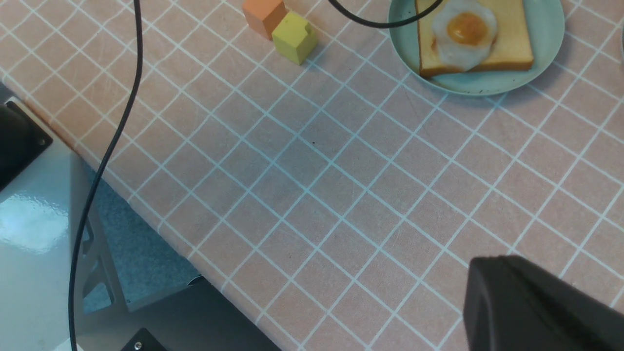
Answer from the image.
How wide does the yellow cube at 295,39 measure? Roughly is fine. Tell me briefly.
About 5 centimetres, judging by the image.
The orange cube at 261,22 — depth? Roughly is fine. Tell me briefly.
The camera is 50 centimetres from the orange cube at 261,22.
